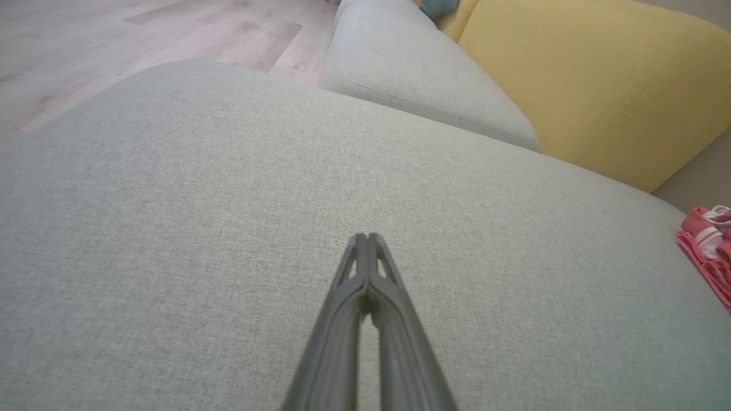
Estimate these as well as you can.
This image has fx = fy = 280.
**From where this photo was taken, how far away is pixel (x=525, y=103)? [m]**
Its depth is about 0.832 meters.

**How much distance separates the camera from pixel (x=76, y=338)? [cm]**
Approximately 13.0 centimeters.

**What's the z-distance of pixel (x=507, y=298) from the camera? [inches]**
The depth is 8.7 inches.

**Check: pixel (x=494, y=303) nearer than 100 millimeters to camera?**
No

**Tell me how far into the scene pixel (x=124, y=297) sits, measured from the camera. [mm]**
The camera is 147 millimeters from pixel (x=124, y=297).

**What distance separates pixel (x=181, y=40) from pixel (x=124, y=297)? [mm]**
Best guess: 1573 millimeters.

